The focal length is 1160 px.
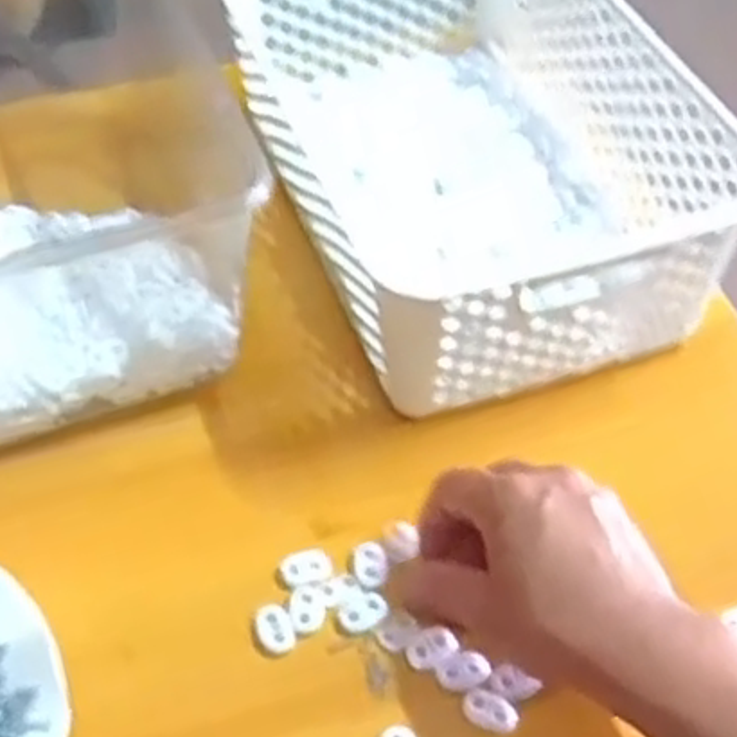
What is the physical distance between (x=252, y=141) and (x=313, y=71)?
76 mm

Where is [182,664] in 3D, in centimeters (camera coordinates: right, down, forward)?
(-8.2, 13.0, 51.2)

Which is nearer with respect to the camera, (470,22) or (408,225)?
(408,225)

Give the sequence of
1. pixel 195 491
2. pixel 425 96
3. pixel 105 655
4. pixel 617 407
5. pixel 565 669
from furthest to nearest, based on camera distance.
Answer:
pixel 425 96
pixel 617 407
pixel 195 491
pixel 105 655
pixel 565 669

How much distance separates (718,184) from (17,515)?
387mm

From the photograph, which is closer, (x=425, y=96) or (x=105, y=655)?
(x=105, y=655)

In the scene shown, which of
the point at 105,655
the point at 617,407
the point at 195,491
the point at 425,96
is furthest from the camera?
the point at 425,96

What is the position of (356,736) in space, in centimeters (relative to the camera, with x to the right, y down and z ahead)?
(-0.5, 15.6, 49.4)

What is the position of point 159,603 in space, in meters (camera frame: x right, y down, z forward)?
(-0.095, 0.106, 0.528)

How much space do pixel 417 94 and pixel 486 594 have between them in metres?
0.368

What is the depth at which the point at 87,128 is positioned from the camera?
2.424ft

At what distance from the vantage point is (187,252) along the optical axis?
0.637m

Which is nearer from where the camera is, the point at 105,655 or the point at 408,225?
the point at 105,655

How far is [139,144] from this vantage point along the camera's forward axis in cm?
72.3

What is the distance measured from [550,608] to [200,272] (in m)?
0.284

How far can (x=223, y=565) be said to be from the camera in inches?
21.20

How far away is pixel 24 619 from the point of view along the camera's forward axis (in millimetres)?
498

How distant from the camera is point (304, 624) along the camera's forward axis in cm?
51.8

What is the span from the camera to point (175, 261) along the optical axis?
63.2 cm

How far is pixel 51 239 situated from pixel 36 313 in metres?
0.066

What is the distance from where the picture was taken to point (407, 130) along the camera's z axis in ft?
2.302

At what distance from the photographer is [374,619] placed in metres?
0.520

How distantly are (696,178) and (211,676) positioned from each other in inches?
14.06
